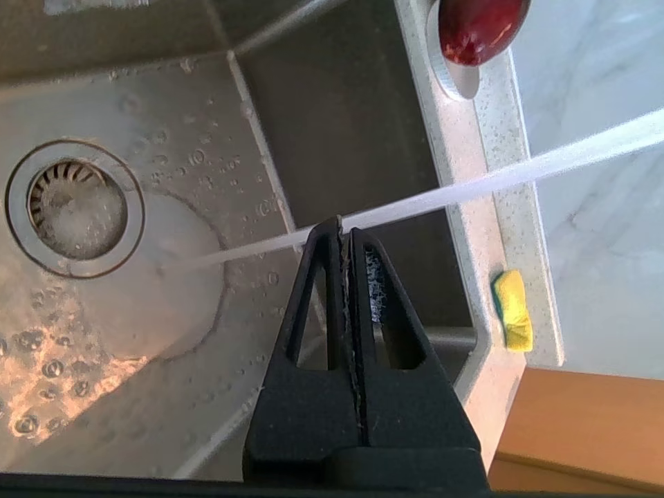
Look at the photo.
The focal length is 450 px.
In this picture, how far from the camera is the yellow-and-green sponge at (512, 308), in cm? about 52.6 centimeters
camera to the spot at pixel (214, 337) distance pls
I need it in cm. about 45.3 centimeters
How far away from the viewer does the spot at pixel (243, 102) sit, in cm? about 52.5 centimeters
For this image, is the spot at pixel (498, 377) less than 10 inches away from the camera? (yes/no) no
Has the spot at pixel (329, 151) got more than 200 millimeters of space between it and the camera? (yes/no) yes
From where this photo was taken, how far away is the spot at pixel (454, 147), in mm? about 457 millimeters
